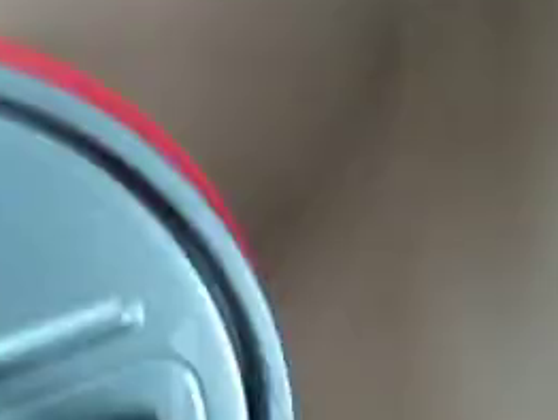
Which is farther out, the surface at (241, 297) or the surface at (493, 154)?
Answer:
surface at (493, 154)
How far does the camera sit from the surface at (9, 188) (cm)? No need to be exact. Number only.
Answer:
15
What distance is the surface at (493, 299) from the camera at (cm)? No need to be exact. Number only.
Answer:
42
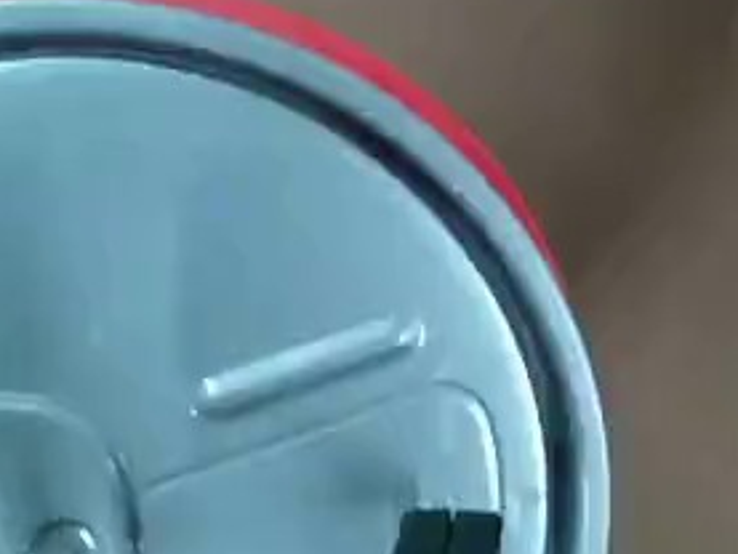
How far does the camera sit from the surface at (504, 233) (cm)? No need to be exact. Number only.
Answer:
15
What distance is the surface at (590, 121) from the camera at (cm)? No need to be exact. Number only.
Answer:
37
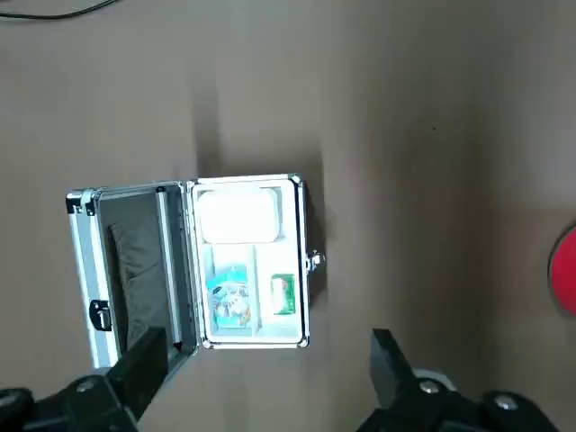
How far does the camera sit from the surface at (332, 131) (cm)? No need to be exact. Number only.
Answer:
57
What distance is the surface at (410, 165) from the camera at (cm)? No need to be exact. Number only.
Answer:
57
